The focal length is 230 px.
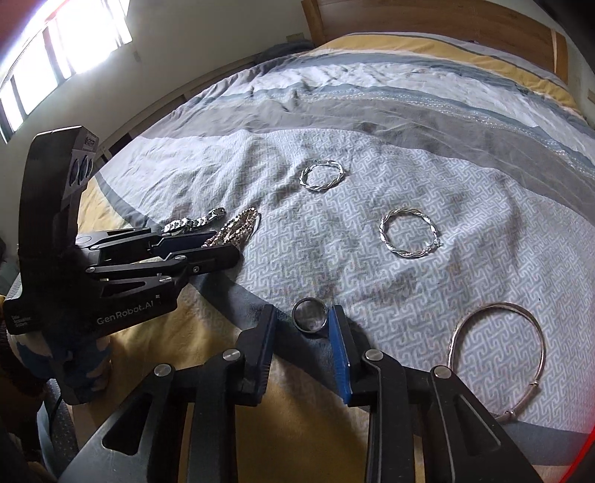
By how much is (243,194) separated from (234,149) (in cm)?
10.8

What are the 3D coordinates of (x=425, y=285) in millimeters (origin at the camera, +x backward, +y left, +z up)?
(-115, -69, -18)

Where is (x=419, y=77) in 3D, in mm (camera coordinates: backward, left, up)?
(-380, -285, 429)

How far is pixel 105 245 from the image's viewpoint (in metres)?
0.123

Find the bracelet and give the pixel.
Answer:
[240, 227]

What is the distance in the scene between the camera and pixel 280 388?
9.9cm

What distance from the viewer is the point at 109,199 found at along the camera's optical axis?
12.68 inches

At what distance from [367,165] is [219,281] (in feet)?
0.493

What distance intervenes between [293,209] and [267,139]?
0.466 ft

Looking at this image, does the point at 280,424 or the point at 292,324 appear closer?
the point at 280,424

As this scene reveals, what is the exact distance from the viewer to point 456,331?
0.314 ft

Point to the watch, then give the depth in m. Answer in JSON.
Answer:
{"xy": [193, 223], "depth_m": 0.196}

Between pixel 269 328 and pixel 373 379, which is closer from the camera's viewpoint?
pixel 373 379

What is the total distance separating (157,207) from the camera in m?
0.236

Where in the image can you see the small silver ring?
(309,316)

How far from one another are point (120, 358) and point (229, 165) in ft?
0.731

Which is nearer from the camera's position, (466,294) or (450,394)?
(450,394)

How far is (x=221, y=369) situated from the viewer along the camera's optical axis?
0.068 m

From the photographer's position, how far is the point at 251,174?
0.698 feet

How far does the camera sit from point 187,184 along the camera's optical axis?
0.793 feet
